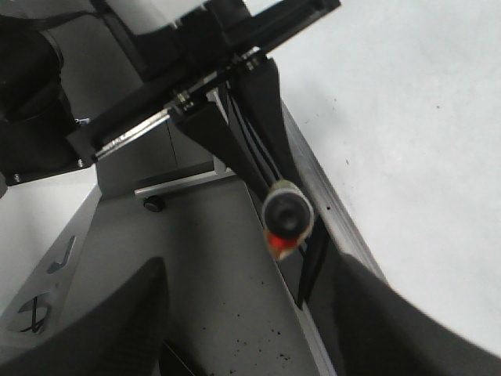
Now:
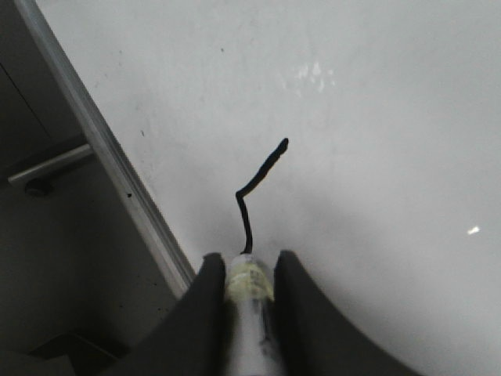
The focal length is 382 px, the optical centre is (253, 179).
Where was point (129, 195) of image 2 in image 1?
[328, 208]
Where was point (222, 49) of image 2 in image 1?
[438, 106]
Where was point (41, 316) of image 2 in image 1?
hidden
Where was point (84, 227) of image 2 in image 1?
[187, 246]
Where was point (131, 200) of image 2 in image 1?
[329, 212]
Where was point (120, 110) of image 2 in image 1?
[328, 143]
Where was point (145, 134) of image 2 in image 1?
[349, 163]
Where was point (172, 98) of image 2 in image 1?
[382, 138]
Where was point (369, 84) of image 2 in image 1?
out of view
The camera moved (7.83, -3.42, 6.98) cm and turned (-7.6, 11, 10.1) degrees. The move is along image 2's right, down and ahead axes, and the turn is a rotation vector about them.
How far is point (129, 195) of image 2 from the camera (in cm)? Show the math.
Same point in image 1: (328, 208)
Lens distortion: small
Without the rotation = (328, 208) rotated by (7.6, -11, -10.1) degrees = (253, 150)
Parallax in x = 253 − 129 = 124 px
Pixels from centre = 253 − 253 = 0 px
Depth = (focal length × move right − pixels from centre × move ahead) / parallax = (382 × 7.83 − 0 × 6.98) / 124 = (2991.06 − 0) / 124 = 2991.06 / 124 = 24.1 cm
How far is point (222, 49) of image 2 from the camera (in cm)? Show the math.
Same point in image 1: (438, 106)
Lens distortion: small
Without the rotation = (438, 106) rotated by (7.6, -11, -10.1) degrees = (341, 34)
Parallax in x = 341 − 222 = 119 px
Pixels from centre = 341 − 253 = 88 px
Depth = (focal length × move right − pixels from centre × move ahead) / parallax = (382 × 7.83 − 88 × 6.98) / 119 = (2991.06 − 614.24) / 119 = 2376.82 / 119 = 20.0 cm
